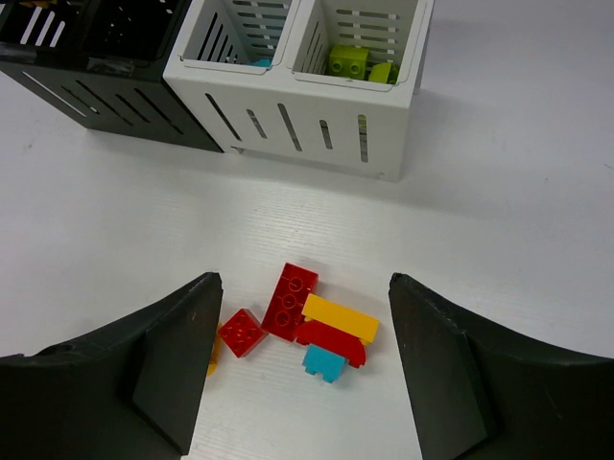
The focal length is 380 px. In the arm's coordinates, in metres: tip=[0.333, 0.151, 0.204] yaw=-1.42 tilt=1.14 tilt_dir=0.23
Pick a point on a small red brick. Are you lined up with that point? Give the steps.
Small red brick: pixel (241, 333)
Spot straight below the gripper: (343, 310)
Offset right in the picture ~ -0.093 m
Offset up in the picture ~ -0.019 m
Picture right, in the arm's axes = (cos(yaw), sin(yaw)) = (cos(-1.42), sin(-1.42)) = (0.150, -0.989)
Picture up, in the arm's axes = (-sin(yaw), cos(yaw)) = (0.989, 0.150)
Move = offset right * picture right + offset up * picture up = -0.093 * (0.150, -0.989) + (-0.019) * (0.989, 0.150) = (-0.033, 0.089) m
Target = tip + move = (0.333, 0.151) + (-0.033, 0.089) = (0.300, 0.240) m
Length of the move = sqrt((-0.033)**2 + 0.089**2) = 0.095 m
Lined up (within 0.02 m)? 0.095 >= 0.02, so no
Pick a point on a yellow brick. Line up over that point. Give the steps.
Yellow brick: pixel (341, 319)
Spot straight below the gripper: (343, 310)
Offset right in the picture ~ -0.002 m
Offset up in the picture ~ -0.008 m
Picture right, in the arm's axes = (cos(yaw), sin(yaw)) = (cos(-1.42), sin(-1.42)) = (0.150, -0.989)
Picture up, in the arm's axes = (-sin(yaw), cos(yaw)) = (0.989, 0.150)
Move = offset right * picture right + offset up * picture up = -0.002 * (0.150, -0.989) + (-0.008) * (0.989, 0.150) = (-0.008, 0.001) m
Target = tip + move = (0.333, 0.151) + (-0.008, 0.001) = (0.325, 0.152) m
Length of the move = sqrt((-0.008)**2 + 0.001**2) = 0.008 m
Lined up to begin with (within 0.02 m)? 0.008 < 0.02, so yes
